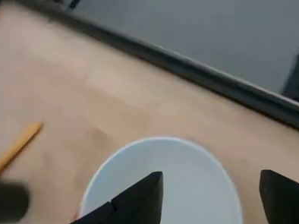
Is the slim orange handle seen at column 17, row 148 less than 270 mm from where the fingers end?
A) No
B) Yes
A
